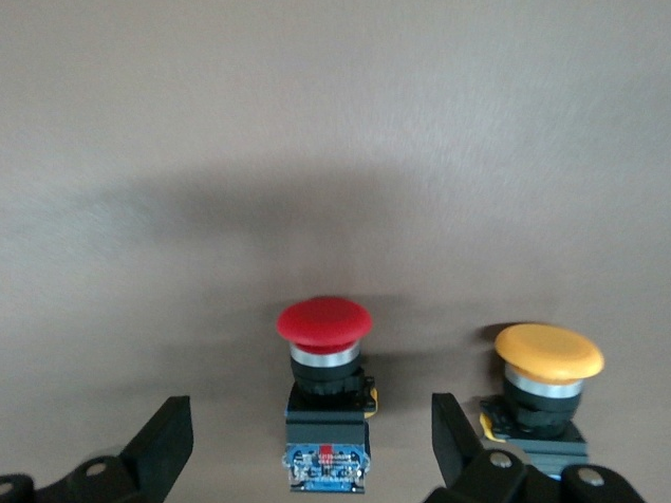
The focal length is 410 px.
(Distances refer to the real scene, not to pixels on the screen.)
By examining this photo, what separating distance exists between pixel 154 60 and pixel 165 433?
0.14m

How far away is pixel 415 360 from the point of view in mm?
187

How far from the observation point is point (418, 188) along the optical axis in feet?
0.56

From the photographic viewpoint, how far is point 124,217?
7.20 inches

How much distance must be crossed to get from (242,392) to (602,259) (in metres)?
0.17

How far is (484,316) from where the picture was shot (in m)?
0.18

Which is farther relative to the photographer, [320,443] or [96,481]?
[320,443]

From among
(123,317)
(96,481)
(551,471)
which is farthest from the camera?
(123,317)

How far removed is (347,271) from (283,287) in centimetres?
3.0

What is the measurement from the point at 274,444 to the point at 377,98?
0.17 m

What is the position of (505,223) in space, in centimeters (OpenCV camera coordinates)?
(7.2, -1.2, 17.2)

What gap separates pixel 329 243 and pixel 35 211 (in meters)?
0.13

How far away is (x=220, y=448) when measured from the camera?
0.20 metres

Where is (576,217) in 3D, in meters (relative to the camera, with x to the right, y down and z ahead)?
(0.101, -0.014, 0.170)

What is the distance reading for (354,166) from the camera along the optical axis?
17.2cm

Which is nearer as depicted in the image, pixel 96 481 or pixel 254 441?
pixel 96 481

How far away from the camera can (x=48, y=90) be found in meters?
0.17

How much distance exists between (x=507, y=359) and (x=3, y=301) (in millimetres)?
230

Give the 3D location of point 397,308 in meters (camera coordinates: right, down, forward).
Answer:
(0.028, 0.025, 0.183)

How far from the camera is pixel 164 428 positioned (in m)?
0.13

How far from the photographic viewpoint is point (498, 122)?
6.49 inches

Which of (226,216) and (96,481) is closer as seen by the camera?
(96,481)

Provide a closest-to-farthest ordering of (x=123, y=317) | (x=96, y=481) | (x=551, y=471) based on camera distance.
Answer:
(x=96, y=481) < (x=551, y=471) < (x=123, y=317)
